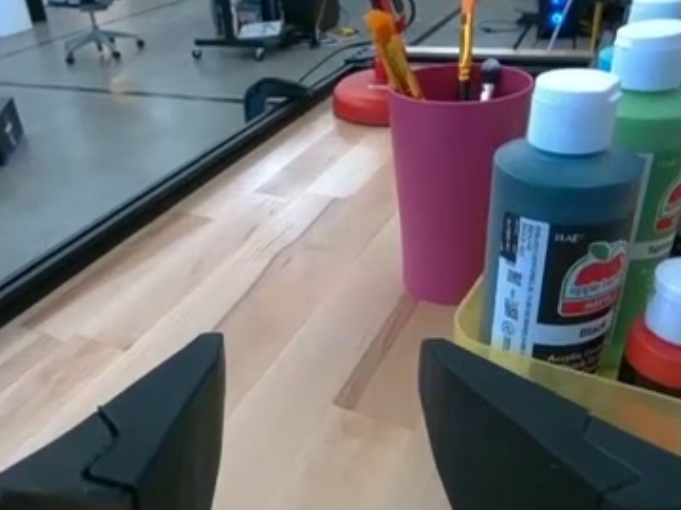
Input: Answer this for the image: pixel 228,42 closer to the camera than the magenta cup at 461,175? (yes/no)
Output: No.
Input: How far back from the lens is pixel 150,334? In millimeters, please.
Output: 353 millimeters.
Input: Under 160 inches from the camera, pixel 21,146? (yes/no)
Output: Yes.
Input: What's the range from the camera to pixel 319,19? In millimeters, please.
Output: 3555 millimeters.
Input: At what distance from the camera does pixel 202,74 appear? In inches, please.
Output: 125.2 inches.
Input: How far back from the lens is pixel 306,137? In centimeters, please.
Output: 61.4 centimeters.
